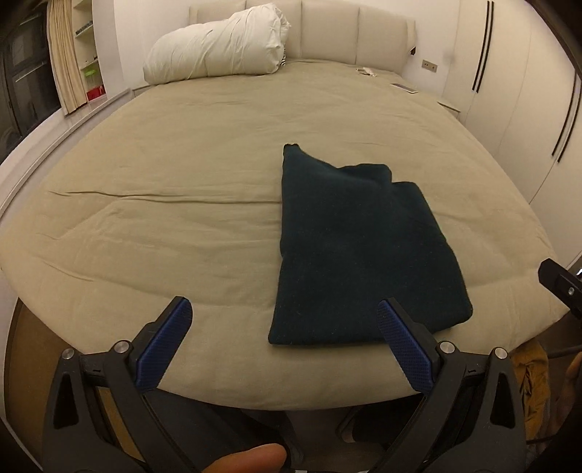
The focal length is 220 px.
Operator: Let me know the depth of point (369, 316). Use a full sentence.
Robot: Point (369, 316) lies at roughly 21.5cm from the camera.
Operator: Tell which is farther away: point (248, 127) or point (213, 203). Use a full sentence.
Robot: Between point (248, 127) and point (213, 203), the object deeper in the scene is point (248, 127).
Operator: How far does the camera sit from point (401, 385)? Use a full sentence.
Robot: The depth of point (401, 385) is 18.0cm.
Operator: camera to point (138, 195) distance pls
Use a full sentence.
Robot: Looking through the camera, point (138, 195) is about 35.4cm away.
Operator: Tell me the distance from the camera to point (277, 126). Use a full sentence.
Robot: Measured from the camera, point (277, 126) is 52.1cm away.
Operator: Camera-to-point (151, 268) range? Use a full sentence.
Robot: The camera sees point (151, 268) at a depth of 26.3cm.
Operator: Not the pixel distance, the real one: how far is point (151, 268) from point (369, 316)? Use a full sentence.
Robot: Point (369, 316) lies at a distance from point (151, 268) of about 27.5cm.
